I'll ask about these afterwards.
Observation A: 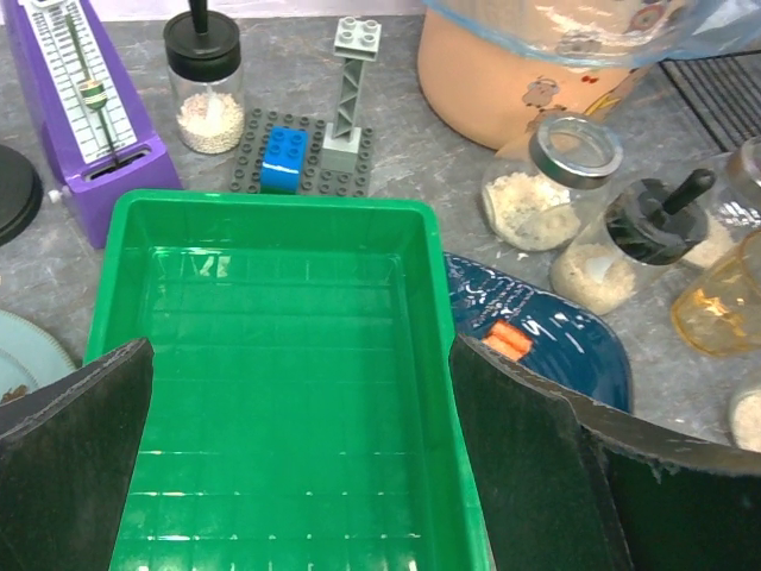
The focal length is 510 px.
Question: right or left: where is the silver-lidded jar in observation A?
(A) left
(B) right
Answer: B

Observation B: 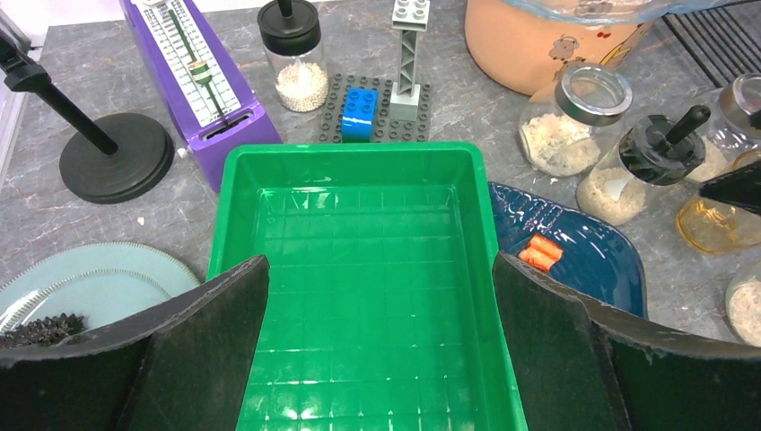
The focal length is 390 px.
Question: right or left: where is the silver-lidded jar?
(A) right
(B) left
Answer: A

